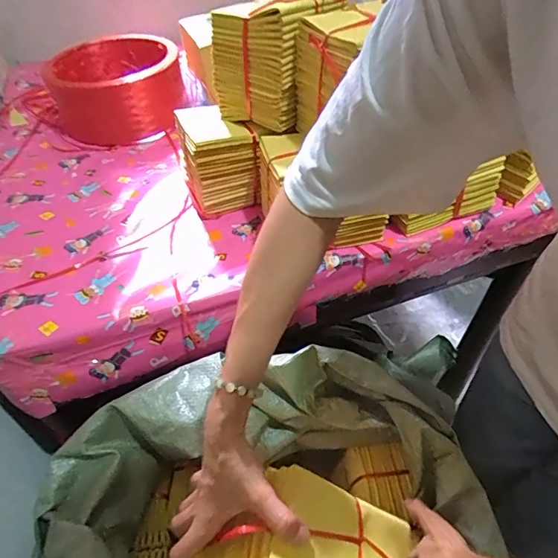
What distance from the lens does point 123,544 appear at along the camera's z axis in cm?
48.5

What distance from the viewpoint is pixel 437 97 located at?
279 millimetres

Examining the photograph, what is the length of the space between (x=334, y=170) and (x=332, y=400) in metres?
0.322

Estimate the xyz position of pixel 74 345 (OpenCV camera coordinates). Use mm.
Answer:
(-263, 86, 548)

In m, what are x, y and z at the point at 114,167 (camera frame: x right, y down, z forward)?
(-0.311, -0.210, 0.804)

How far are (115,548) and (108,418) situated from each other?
14.2 centimetres

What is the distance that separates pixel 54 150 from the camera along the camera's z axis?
0.860m

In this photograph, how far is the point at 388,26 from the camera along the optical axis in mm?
272

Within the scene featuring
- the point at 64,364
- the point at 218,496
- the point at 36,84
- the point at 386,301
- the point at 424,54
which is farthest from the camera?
the point at 36,84

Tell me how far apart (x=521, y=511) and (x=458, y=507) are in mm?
223

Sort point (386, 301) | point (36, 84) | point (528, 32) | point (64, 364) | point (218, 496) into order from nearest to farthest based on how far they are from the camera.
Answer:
point (528, 32) → point (218, 496) → point (64, 364) → point (386, 301) → point (36, 84)

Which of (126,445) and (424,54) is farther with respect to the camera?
(126,445)

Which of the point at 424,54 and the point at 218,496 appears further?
the point at 218,496

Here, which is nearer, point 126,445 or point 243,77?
point 126,445

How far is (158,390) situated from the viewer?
515 millimetres

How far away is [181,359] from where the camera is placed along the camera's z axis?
623 millimetres

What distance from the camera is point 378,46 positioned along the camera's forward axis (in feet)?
0.916

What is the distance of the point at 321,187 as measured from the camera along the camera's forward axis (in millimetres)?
348

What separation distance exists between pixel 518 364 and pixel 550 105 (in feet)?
1.484

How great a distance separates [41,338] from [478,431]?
24.39 inches

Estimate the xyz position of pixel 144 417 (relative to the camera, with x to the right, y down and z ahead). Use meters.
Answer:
(-0.154, 0.158, 0.490)

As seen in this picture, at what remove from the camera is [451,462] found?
483 millimetres

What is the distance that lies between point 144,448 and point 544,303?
0.537 m
